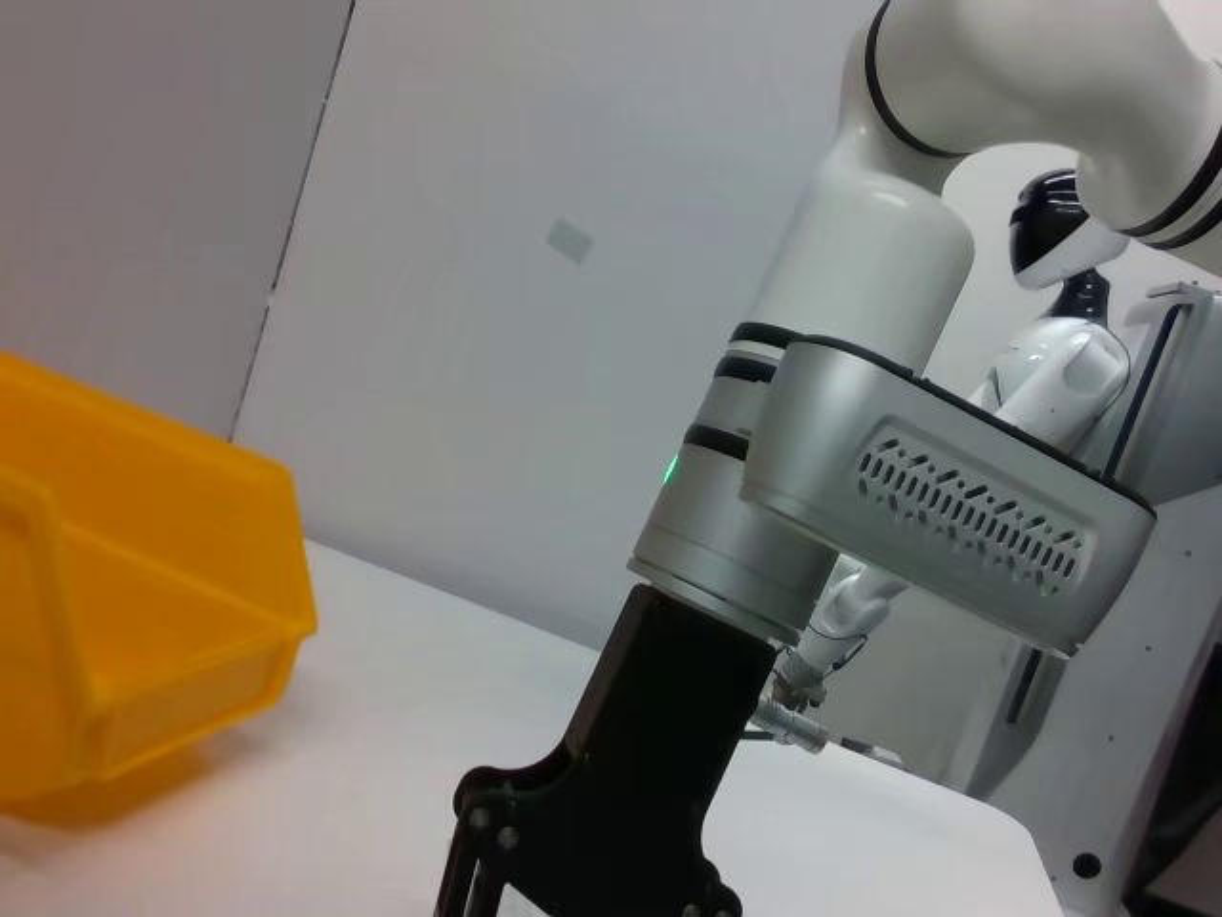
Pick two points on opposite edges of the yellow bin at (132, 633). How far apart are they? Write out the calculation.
Physical span ≈ 16.4 cm
Opposite edges: (158, 415), (158, 797)
Apparent span = 797 − 415 = 382 px
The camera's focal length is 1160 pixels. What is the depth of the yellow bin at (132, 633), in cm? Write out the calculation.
Distance = focal length × physical span ÷ apparent span = 1160 × 16.4 ÷ 382 = 49.8 cm
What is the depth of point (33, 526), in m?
0.378
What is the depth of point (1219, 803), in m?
2.604
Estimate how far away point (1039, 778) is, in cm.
194.0
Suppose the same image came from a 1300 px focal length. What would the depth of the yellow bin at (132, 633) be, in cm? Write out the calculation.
Distance = focal length × physical span ÷ apparent span = 1300 × 16.4 ÷ 382 = 55.8 cm
